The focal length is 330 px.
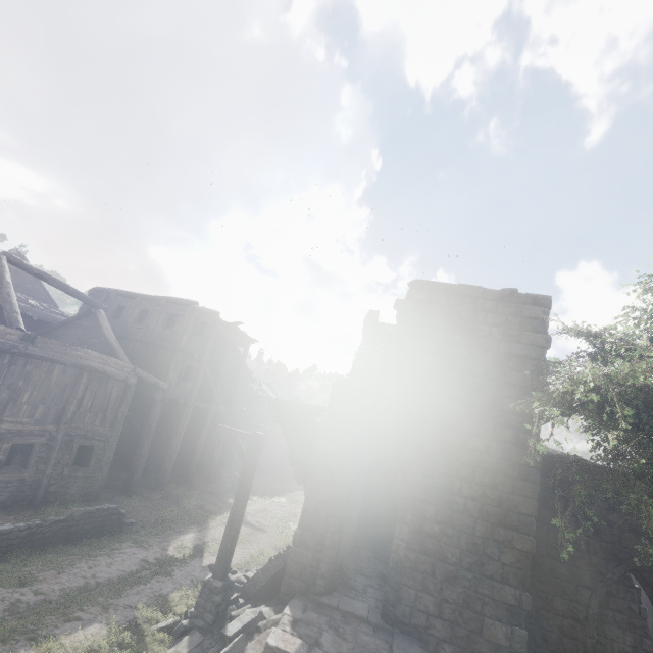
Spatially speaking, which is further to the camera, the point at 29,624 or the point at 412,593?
the point at 412,593

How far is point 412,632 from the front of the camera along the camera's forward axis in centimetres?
820

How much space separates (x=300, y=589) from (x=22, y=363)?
11923 millimetres

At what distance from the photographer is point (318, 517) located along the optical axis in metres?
9.39

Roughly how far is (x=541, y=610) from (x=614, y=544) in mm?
2663

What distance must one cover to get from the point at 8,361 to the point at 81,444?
450 centimetres

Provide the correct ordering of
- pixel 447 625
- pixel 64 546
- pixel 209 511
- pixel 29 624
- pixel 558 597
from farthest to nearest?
pixel 209 511 > pixel 64 546 > pixel 558 597 > pixel 447 625 > pixel 29 624

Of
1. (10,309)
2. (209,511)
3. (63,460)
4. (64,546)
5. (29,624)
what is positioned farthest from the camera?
(209,511)

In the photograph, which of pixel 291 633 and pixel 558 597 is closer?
pixel 291 633

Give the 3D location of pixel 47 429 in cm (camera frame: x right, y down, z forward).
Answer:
(-1071, 394, 1253)

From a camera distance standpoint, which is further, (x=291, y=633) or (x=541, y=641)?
(x=541, y=641)

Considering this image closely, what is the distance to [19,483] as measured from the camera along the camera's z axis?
1184 cm

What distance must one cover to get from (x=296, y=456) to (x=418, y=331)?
560cm

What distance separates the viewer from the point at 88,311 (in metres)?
18.1

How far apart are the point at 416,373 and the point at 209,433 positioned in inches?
814

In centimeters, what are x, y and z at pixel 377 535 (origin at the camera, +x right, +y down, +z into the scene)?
(213, 881, 1379)

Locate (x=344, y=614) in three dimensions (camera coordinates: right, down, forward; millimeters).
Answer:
(463, 7469, 8461)

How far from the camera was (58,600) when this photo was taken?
753 cm

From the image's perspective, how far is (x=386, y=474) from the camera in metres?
14.4

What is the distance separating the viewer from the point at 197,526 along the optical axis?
1434 centimetres

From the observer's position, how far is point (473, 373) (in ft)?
31.9

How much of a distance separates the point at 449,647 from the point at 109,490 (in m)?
16.0

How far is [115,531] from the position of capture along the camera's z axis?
1211 centimetres
